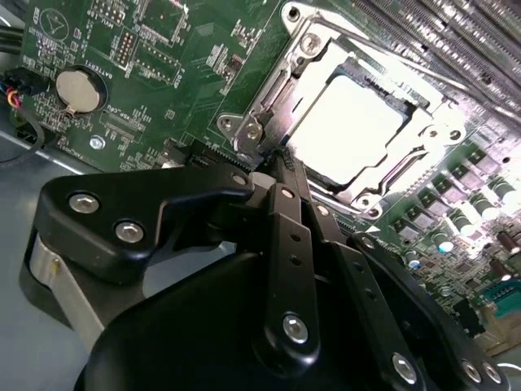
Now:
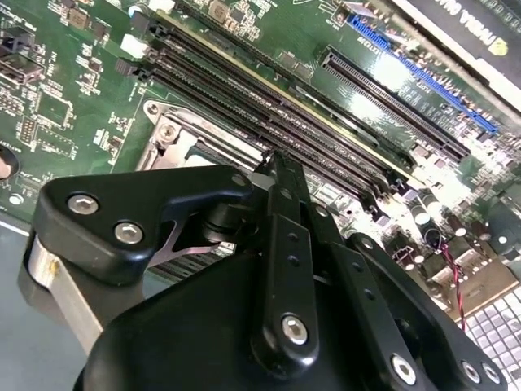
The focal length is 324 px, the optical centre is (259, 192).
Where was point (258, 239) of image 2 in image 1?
on the gripper
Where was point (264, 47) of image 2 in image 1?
out of view
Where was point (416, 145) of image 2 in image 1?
out of view
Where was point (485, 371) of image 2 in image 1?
on the gripper
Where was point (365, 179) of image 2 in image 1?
out of view
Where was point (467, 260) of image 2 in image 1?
out of view
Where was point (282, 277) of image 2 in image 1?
on the gripper
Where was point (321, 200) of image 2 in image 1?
[477, 144]
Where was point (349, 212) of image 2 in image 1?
[508, 160]
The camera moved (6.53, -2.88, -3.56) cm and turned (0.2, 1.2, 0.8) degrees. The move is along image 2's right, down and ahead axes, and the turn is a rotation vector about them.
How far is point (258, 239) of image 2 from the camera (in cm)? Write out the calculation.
In image 1: it moves with the camera, so can't triangulate
Depth: about 9.8 cm
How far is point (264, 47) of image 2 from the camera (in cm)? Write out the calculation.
In image 1: out of view, so can't triangulate
Depth: about 14.9 cm
